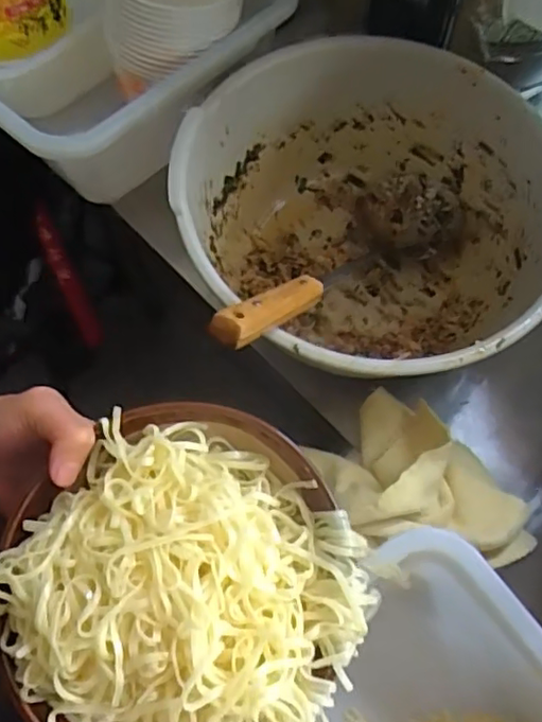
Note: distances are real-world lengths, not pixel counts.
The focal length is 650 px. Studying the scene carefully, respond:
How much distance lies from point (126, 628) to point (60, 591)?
3.8 cm

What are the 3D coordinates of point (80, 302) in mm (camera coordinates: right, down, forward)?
(-334, -103, 1160)

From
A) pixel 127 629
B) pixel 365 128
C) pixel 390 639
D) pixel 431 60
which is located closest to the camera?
pixel 127 629

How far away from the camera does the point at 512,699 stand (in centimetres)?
46.2

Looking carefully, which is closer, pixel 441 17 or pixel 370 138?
pixel 441 17

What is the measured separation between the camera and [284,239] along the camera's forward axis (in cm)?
64.4

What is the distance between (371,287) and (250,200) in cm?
14.7

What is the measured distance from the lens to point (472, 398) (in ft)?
1.94

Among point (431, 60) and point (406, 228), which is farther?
point (406, 228)

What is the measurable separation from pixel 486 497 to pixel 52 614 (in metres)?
0.35

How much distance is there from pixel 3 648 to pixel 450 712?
32.6 centimetres

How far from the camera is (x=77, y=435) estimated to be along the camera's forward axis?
13.46 inches

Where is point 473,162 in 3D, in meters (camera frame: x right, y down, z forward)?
(0.196, -0.192, 0.615)

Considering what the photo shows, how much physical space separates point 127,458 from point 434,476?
26.4cm

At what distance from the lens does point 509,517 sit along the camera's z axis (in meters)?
0.50

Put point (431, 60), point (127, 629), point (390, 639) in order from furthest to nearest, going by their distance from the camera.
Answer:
point (431, 60), point (390, 639), point (127, 629)

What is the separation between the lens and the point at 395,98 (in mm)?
616

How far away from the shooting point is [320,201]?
0.67 metres

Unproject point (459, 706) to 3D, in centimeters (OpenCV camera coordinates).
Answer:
(14.0, 25.5, 47.2)

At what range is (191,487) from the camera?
0.33 metres

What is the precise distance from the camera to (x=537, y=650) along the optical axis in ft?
1.32

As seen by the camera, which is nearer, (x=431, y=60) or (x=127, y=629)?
(x=127, y=629)

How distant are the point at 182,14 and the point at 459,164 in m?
0.29
